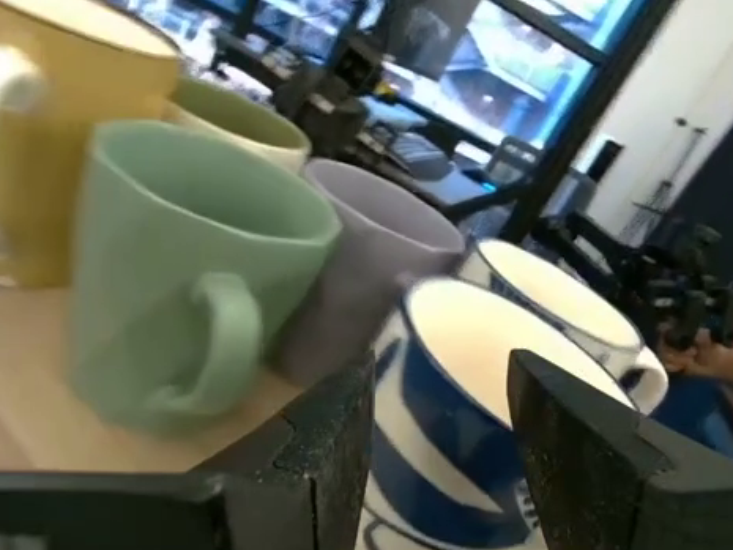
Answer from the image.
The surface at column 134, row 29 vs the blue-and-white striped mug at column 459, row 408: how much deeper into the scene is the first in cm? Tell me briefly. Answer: Close to 12.9 cm.
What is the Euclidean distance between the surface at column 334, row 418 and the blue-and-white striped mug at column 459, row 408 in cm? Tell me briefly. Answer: roughly 6.0 cm
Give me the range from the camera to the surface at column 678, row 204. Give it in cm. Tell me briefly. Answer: 310.0 cm from the camera.
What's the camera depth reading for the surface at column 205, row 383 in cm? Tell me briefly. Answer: The surface at column 205, row 383 sits about 14.9 cm away.
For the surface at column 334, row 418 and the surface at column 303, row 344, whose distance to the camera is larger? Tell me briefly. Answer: The surface at column 303, row 344 is the more distant one.
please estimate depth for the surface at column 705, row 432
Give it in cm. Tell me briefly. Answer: Maybe 149.0 cm.
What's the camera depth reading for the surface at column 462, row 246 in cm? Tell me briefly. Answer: It's 25.6 cm away.
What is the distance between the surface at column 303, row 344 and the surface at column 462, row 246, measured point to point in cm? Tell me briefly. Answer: That's roughly 9.4 cm.
